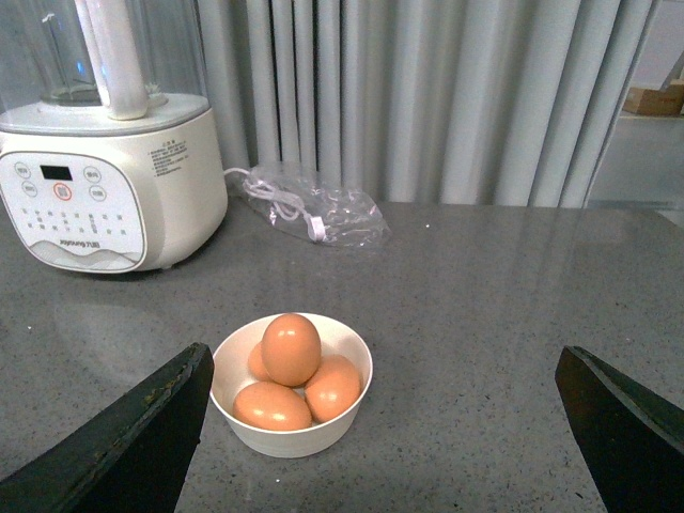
depth of the spot at (339,50)
Roughly is fine.
580 millimetres
How much farther from the viewer is the spot at (319,135) than the spot at (32,376)? Roughly is fine.
297 millimetres
From the camera's point of view, how much farther is the spot at (359,72) than the spot at (157,337)? Roughly is fine.
183 millimetres
The spot at (333,325) or the spot at (266,187), which one's closer?
the spot at (333,325)
In three-dimensional space, how far apart are the spot at (266,187) and the spot at (32,376)? Roughly is fine.
407 millimetres
